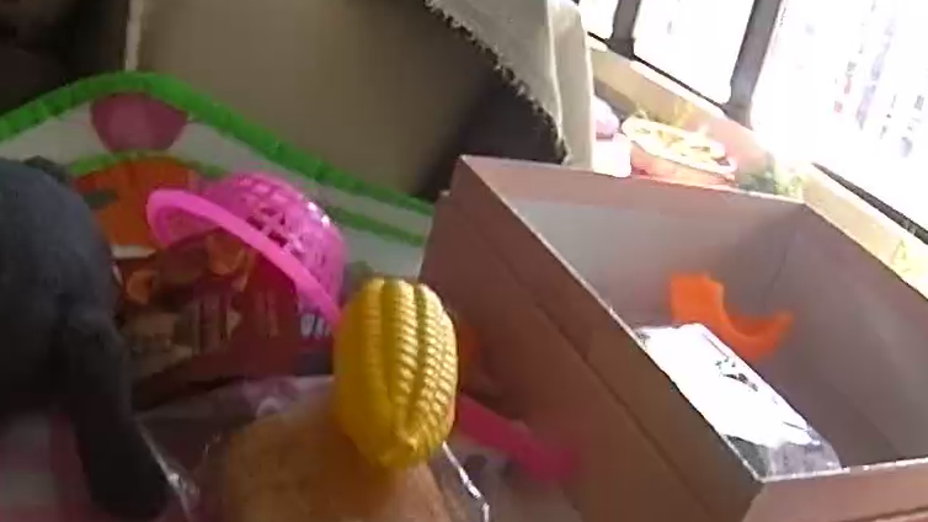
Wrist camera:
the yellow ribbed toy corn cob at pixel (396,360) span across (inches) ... 1.2
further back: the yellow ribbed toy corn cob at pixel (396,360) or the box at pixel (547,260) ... box
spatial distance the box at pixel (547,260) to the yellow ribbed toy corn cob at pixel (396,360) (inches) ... 3.7
